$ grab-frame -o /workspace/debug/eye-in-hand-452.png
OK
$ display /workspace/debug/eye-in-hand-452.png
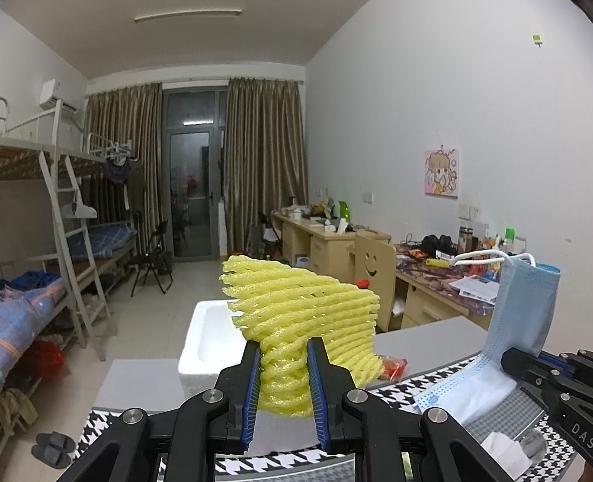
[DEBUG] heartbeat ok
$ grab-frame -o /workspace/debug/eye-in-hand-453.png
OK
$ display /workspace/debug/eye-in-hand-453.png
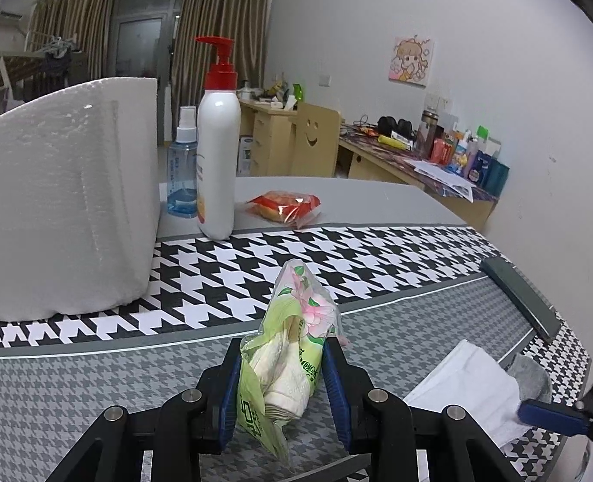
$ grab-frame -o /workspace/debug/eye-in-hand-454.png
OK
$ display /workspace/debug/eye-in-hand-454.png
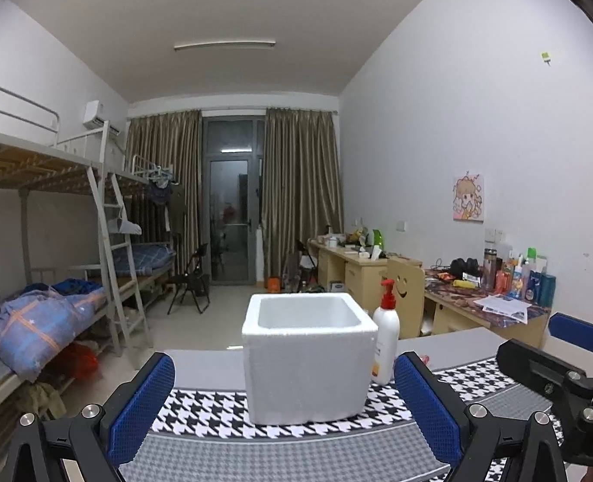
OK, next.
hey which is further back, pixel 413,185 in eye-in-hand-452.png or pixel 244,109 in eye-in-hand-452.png Pixel 244,109 in eye-in-hand-452.png.
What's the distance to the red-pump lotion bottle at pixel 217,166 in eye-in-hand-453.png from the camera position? About 22 cm.
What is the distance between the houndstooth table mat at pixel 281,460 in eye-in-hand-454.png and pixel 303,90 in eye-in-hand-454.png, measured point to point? About 443 cm.
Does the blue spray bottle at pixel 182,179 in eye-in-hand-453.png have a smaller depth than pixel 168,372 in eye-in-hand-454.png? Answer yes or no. No.
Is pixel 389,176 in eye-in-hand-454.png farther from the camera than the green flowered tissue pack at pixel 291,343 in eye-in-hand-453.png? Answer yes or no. Yes.
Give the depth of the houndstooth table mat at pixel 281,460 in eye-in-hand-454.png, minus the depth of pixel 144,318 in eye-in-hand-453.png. 9 cm.
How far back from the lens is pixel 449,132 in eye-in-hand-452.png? About 137 cm.
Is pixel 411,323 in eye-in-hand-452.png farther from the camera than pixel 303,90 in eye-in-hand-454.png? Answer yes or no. No.
